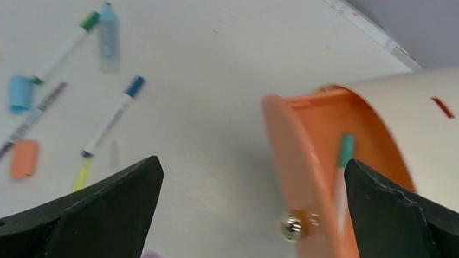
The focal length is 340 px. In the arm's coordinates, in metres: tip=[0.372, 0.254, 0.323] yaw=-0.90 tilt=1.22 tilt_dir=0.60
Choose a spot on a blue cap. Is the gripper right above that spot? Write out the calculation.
Blue cap: at (21, 93)
Spot straight below the gripper: (216, 216)
Gap right in the image ≈ -0.242 m
Gap up in the image ≈ 0.134 m
Image right, in the arm's axes = (cos(yaw), sin(yaw)) = (cos(-0.90), sin(-0.90)) = (0.622, -0.783)
Image up, in the arm's axes = (-sin(yaw), cos(yaw)) = (0.783, 0.622)
Move = gap right × image right + gap up × image up = -0.242 × (0.622, -0.783) + 0.134 × (0.783, 0.622) = (-0.046, 0.273) m
New position = tip + move = (0.372, 0.254) + (-0.046, 0.273) = (0.326, 0.527) m
Length of the move = √((-0.046)² + 0.273²) = 0.277 m
Lined up (within 0.02 m)? 0.277 ≥ 0.02, so no
